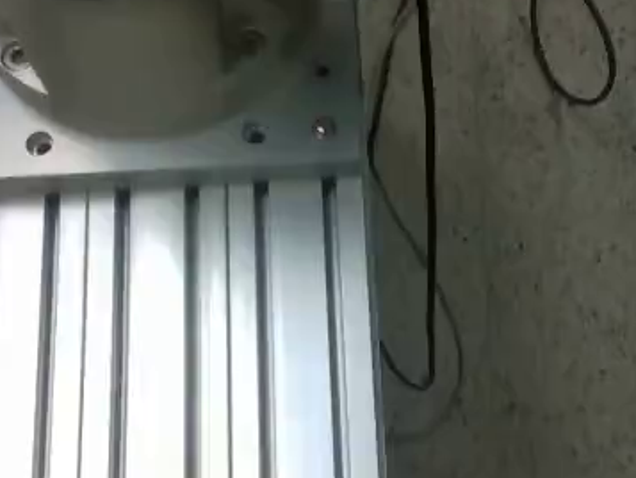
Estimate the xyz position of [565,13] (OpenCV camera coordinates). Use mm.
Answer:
(311, -284, 1350)

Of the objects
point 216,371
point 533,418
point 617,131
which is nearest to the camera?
point 216,371

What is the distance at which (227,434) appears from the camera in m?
0.45

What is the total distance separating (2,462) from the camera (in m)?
0.45

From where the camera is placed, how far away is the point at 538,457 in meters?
1.19

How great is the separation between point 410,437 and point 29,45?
0.85 m

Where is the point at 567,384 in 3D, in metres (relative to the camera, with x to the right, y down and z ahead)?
(0.280, 0.164, 1.209)

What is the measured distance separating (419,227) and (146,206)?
0.82 meters

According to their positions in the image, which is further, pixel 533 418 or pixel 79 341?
pixel 533 418

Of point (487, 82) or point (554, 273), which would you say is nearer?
point (554, 273)

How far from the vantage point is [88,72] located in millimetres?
428

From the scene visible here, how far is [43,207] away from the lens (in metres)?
0.48

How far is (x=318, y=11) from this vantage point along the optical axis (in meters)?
0.48

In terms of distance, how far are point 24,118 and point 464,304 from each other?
2.749 feet

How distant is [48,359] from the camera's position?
46.6cm

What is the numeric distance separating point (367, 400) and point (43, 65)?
184 mm

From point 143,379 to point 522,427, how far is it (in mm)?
815

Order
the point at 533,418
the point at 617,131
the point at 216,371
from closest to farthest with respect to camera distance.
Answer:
1. the point at 216,371
2. the point at 533,418
3. the point at 617,131

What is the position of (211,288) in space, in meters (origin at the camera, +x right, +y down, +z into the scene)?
(-0.045, 0.021, 0.469)

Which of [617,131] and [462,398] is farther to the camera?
[617,131]

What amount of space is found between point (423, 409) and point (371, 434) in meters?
0.79

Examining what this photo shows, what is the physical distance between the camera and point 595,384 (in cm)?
120.7

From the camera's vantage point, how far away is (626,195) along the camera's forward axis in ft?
4.17
